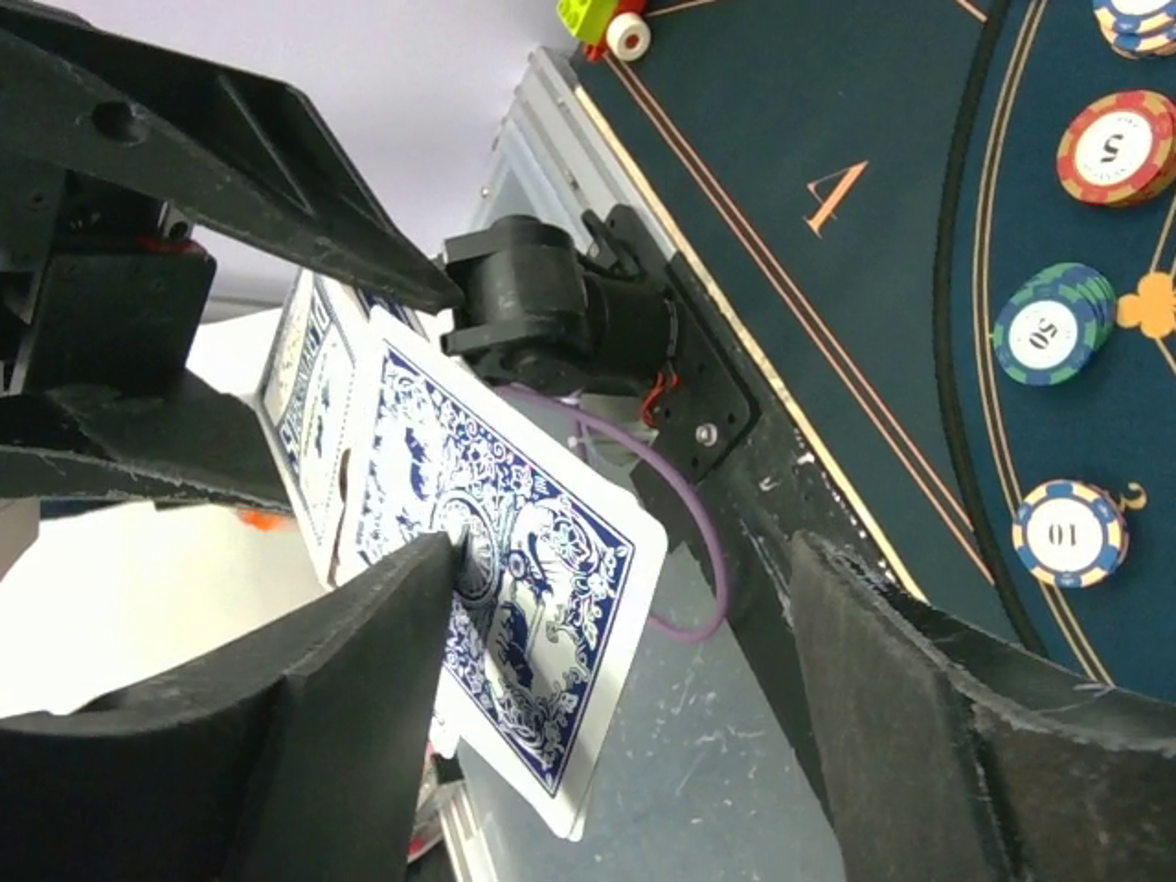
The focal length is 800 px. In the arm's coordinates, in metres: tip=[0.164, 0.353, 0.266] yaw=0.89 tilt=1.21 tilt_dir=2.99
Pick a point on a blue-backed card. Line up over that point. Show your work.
Blue-backed card: pixel (465, 473)
Spot straight below the gripper: (618, 592)
Error right in the picture ~ -0.006 m
Error up in the picture ~ 0.021 m
Picture right, in the arm's axes = (cos(yaw), sin(yaw)) = (cos(0.89), sin(0.89)) = (0.629, 0.777)
Picture up, in the arm's axes = (-sin(yaw), cos(yaw)) = (-0.777, 0.629)
Move = error right * picture right + error up * picture up = -0.006 * (0.629, 0.777) + 0.021 * (-0.777, 0.629) = (-0.020, 0.009) m
Target = tip + move = (0.164, 0.353) + (-0.020, 0.009) = (0.144, 0.362) m
Length of the move = sqrt((-0.020)**2 + 0.009**2) = 0.022 m
Lined up before the move (within 0.02 m)? 0.022 >= 0.02, so no
